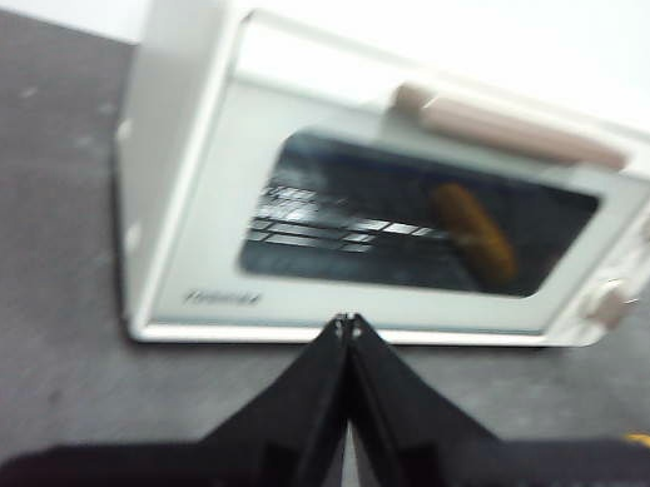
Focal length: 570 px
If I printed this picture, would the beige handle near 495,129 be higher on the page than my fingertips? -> yes
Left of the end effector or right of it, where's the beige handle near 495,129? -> right
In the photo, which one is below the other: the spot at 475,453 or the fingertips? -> the spot at 475,453
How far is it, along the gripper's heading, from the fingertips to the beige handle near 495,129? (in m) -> roughly 0.151 m
